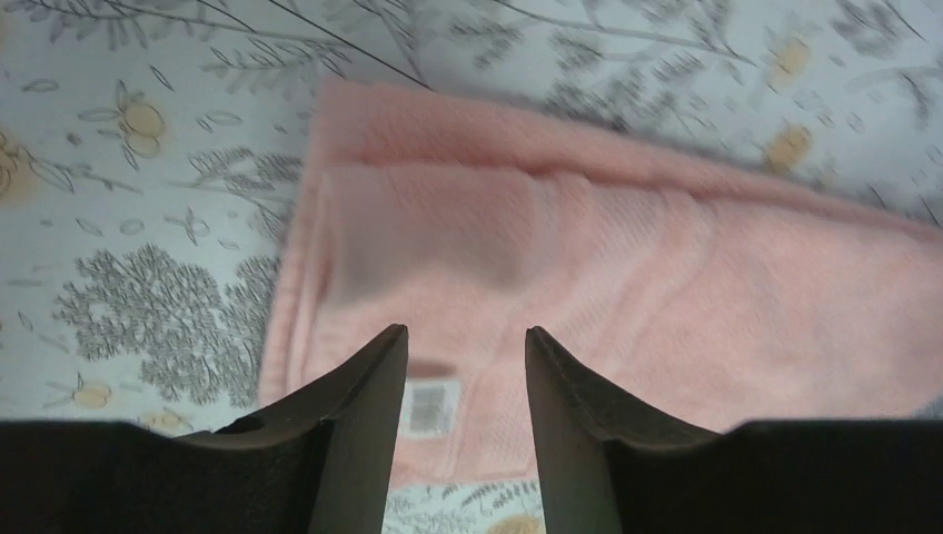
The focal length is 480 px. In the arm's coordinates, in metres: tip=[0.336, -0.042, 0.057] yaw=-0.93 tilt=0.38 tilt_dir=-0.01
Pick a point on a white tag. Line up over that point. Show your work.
White tag: pixel (430, 395)
Spot straight below the gripper: (450, 291)
Error right in the picture: about -0.010 m
Error up in the picture: about -0.051 m
Picture right, in the arm's axes = (cos(yaw), sin(yaw)) = (cos(-0.93), sin(-0.93)) = (0.598, -0.802)
Picture up, in the arm's axes = (-sin(yaw), cos(yaw)) = (0.802, 0.598)
Move = error right * picture right + error up * picture up = -0.010 * (0.598, -0.802) + (-0.051) * (0.802, 0.598) = (-0.047, -0.022) m
New position = tip + move = (0.336, -0.042) + (-0.047, -0.022) = (0.289, -0.064) m
Length of the move = sqrt((-0.047)^2 + (-0.022)^2) = 0.052 m
Already lined up (within 0.02 m)? 0.052 >= 0.02, so no
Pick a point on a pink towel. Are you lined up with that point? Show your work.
Pink towel: pixel (741, 292)
Spot straight below the gripper: (450, 291)
Error right in the picture: about 0.131 m
Error up in the picture: about -0.024 m
Picture right, in the arm's axes = (cos(yaw), sin(yaw)) = (cos(-0.93), sin(-0.93)) = (0.598, -0.802)
Picture up, in the arm's axes = (-sin(yaw), cos(yaw)) = (0.802, 0.598)
Move = error right * picture right + error up * picture up = 0.131 * (0.598, -0.802) + (-0.024) * (0.802, 0.598) = (0.059, -0.119) m
New position = tip + move = (0.336, -0.042) + (0.059, -0.119) = (0.395, -0.161) m
Length of the move = sqrt(0.059^2 + (-0.119)^2) = 0.133 m
Lined up (within 0.02 m)? 0.133 >= 0.02, so no
